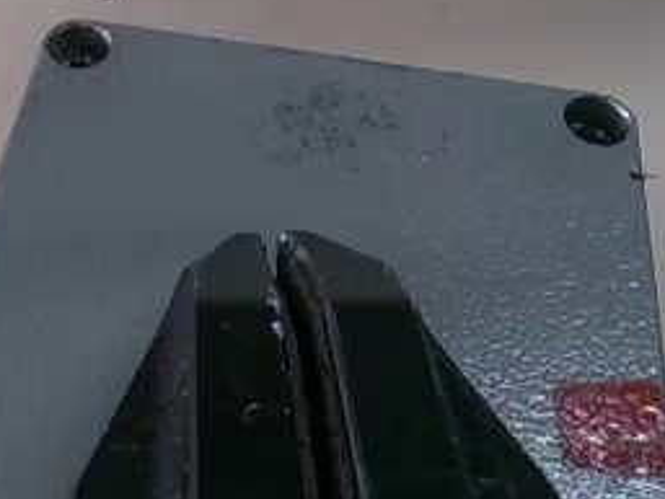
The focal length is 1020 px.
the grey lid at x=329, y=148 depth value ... 4.6 inches
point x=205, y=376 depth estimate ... 3.1 inches
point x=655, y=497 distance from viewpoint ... 3.8 inches
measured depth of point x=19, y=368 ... 3.7 inches
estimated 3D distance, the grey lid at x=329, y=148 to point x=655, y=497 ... 1.9 inches
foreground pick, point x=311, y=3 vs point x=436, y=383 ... point x=436, y=383
